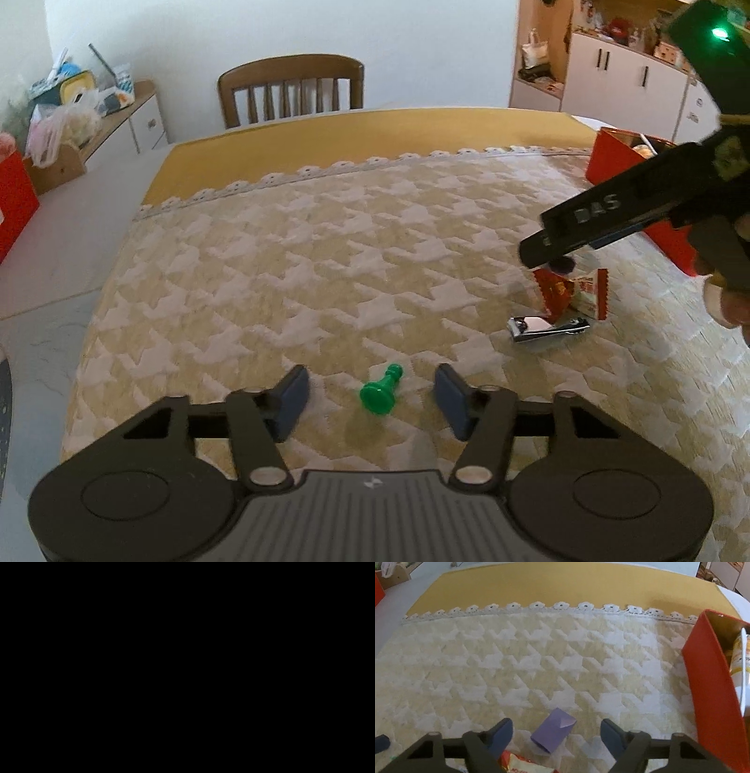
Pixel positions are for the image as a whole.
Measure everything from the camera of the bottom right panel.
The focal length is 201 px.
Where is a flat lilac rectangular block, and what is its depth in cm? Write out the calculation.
Position in the image: (553, 730)
Opposite edges: (539, 747), (568, 713)
Size in the image = √((568 - 539)² + (747 - 713)²) = 45 px
Physical size ≈ 3.8 cm
Depth = focal length · physical size / size in the image = 201 · 3.8 / 45 = 17.0 cm
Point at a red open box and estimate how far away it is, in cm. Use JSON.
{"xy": [712, 685], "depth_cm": 14.3}
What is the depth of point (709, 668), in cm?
15.1
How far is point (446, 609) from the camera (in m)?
0.298
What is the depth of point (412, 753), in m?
0.063
